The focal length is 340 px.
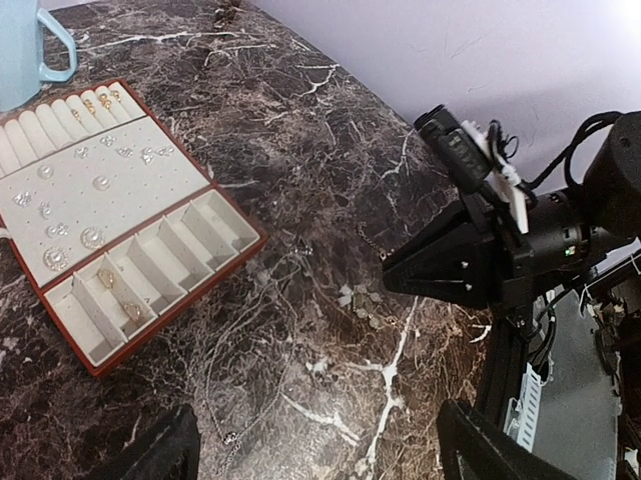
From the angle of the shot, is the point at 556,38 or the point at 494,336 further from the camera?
the point at 556,38

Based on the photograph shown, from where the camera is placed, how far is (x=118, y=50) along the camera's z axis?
1.031 feet

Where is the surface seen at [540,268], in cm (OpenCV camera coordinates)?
(15.8, 1.9, 20.1)

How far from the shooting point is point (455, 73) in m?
0.529

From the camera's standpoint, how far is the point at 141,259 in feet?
0.657

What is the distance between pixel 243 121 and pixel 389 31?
1.278 ft

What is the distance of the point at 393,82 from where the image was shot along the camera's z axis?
1.956ft

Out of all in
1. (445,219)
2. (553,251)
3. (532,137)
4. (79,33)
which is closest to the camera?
(553,251)

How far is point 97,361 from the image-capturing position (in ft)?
0.507

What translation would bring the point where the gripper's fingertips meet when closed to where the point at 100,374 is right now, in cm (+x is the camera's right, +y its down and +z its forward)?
(-11.7, 1.8, 6.0)

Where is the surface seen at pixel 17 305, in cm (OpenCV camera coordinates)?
(-18.6, 4.0, 15.9)

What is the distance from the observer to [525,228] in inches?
7.56

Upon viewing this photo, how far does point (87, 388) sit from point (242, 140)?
263 millimetres

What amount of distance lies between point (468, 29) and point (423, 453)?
0.617m

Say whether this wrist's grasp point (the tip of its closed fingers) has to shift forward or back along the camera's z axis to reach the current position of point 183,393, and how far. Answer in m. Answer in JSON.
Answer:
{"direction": "forward", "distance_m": 0.097}

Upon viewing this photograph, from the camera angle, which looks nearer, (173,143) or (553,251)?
(553,251)

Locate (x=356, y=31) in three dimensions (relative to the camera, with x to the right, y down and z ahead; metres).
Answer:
(0.084, -0.403, 0.571)

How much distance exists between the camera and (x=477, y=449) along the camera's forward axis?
0.216 ft

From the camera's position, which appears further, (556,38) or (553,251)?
(556,38)

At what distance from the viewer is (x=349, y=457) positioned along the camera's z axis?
21.5 centimetres

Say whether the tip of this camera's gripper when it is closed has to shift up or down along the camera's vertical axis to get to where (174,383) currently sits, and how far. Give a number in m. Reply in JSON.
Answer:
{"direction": "down", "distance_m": 0.034}

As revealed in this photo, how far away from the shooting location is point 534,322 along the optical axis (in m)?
0.423

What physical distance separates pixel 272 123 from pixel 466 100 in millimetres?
387

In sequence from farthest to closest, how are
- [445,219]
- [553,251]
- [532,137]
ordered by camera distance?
[532,137] > [445,219] > [553,251]

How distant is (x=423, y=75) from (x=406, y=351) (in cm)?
49.9

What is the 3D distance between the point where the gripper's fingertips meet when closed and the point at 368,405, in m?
0.175

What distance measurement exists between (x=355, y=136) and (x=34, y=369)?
42.5cm
